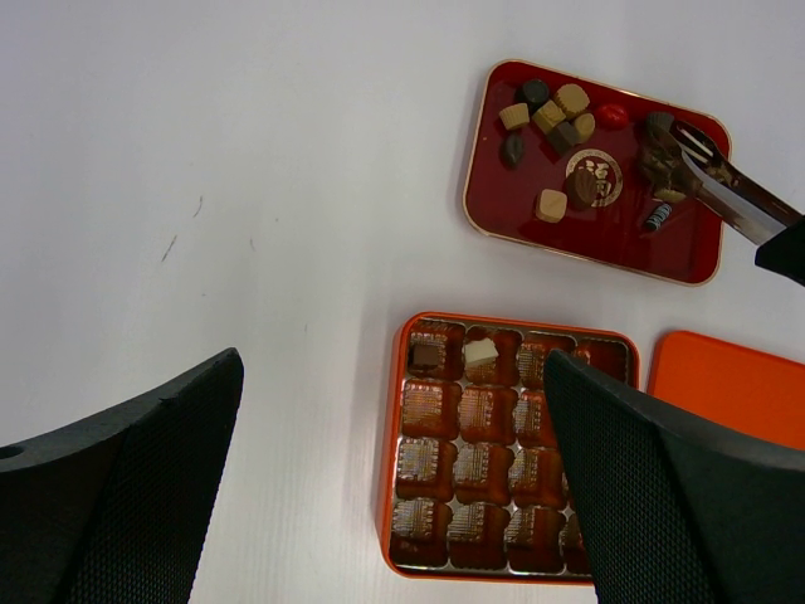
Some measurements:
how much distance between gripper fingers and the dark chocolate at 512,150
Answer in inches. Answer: 13.1 inches.
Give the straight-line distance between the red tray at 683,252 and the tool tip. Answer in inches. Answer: 15.8 inches.
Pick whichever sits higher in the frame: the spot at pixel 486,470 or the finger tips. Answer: The finger tips.
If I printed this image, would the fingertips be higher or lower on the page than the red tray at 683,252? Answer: Lower.
